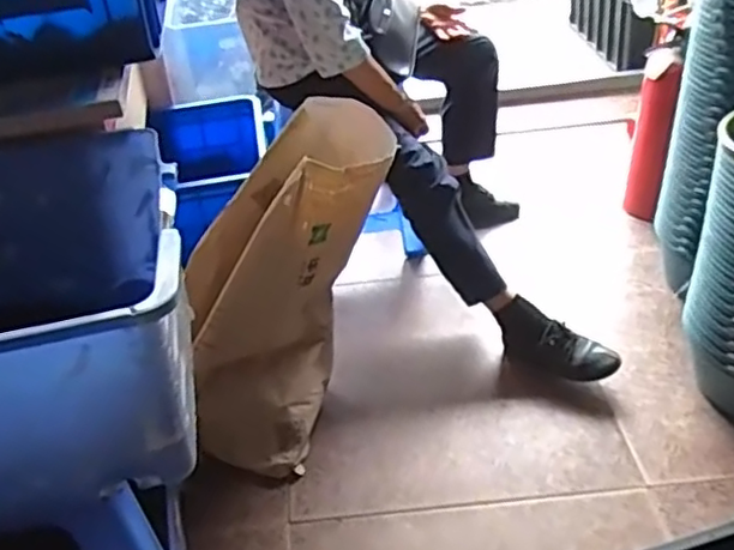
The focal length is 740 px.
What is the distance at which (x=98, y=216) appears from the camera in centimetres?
98.4

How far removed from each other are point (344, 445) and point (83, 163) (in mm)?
746

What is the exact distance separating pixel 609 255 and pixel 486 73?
54.2 centimetres

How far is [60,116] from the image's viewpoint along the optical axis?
0.876m

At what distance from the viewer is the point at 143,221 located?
1.001 m

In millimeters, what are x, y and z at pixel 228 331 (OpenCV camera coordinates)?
(-235, 93, 1234)

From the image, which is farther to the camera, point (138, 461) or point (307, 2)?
point (307, 2)

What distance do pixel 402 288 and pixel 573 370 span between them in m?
0.454

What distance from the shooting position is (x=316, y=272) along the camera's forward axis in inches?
50.14

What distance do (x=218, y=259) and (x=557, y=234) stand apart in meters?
0.973

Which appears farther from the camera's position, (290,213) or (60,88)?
(290,213)

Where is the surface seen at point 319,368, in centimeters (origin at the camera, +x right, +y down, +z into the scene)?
(-9.5, 17.9, 144.1)

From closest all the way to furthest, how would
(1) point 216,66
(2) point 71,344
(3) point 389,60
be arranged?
(2) point 71,344 → (3) point 389,60 → (1) point 216,66

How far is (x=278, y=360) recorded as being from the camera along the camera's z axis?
4.567 feet

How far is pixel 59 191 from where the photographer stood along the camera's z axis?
95.3 cm

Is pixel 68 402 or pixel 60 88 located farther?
pixel 60 88

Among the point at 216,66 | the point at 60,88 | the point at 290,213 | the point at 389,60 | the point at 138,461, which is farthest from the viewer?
the point at 216,66

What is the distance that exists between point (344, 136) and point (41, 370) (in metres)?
0.816

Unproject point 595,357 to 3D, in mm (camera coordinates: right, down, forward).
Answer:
(427, 154, 1444)

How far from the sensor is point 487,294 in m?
1.509

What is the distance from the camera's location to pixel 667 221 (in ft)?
5.153

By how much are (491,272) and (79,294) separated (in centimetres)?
80.3

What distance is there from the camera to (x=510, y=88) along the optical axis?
2389 millimetres
